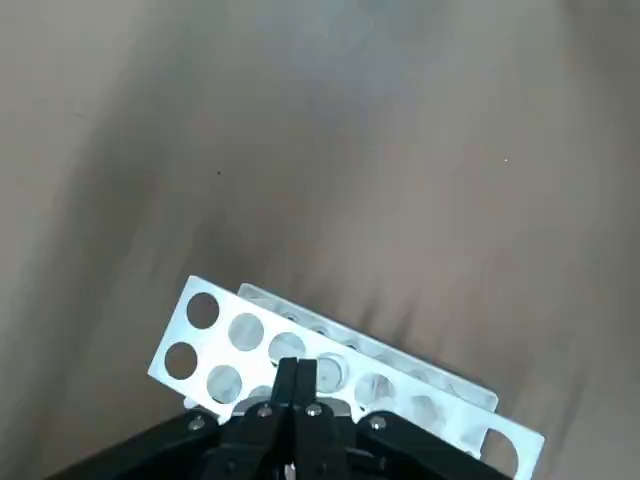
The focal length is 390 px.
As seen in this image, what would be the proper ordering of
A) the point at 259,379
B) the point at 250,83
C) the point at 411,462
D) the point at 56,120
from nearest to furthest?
the point at 411,462
the point at 259,379
the point at 250,83
the point at 56,120

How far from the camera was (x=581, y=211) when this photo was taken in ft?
0.97

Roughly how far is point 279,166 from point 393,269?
0.14 metres

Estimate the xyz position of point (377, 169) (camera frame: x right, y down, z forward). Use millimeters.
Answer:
(48, -62, 332)

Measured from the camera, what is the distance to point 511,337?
0.960ft

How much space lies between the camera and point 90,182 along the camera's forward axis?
38.9cm

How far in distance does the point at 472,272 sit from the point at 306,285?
5.30 inches

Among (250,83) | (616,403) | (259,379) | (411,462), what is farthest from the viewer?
(250,83)

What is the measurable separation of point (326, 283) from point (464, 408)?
15.0 cm

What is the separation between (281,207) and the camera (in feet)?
1.13

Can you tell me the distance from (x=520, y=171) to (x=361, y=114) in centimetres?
14.0

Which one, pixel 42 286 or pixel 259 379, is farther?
pixel 42 286

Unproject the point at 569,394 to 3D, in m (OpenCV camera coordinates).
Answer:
(0.181, 0.111, 0.280)

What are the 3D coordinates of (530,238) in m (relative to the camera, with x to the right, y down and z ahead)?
(0.163, -0.003, 0.300)

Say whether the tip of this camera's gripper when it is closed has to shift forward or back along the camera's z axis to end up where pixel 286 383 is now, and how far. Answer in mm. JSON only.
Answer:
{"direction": "back", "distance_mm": 28}

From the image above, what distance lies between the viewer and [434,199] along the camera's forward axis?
31.9cm

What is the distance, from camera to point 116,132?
15.43 inches

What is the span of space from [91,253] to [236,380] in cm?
23.6

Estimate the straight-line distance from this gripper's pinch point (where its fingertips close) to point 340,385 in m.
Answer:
0.07

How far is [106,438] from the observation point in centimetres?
34.5

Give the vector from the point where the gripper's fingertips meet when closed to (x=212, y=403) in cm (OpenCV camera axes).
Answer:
(-5.7, 4.3, 7.6)

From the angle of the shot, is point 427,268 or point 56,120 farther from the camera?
point 56,120

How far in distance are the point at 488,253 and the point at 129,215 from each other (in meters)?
0.33

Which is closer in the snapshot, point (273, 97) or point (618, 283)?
point (618, 283)

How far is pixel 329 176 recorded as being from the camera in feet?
1.11

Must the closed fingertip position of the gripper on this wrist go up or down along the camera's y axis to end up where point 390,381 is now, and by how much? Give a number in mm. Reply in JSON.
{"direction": "down", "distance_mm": 24}

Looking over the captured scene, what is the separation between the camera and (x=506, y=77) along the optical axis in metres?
0.32
